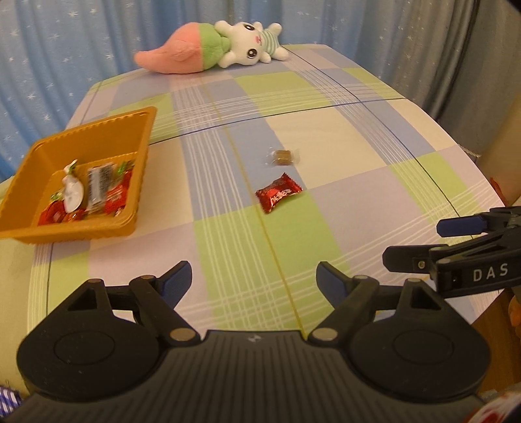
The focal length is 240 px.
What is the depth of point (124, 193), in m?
0.264
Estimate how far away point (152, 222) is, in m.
0.281
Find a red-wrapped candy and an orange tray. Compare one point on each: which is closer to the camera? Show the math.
Red-wrapped candy: pixel (283, 187), depth ≈ 29.4 cm
Orange tray: pixel (118, 138), depth ≈ 33.6 cm
Comparison: 29.4 < 33.6
Closer to the camera: red-wrapped candy
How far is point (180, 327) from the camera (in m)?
0.062
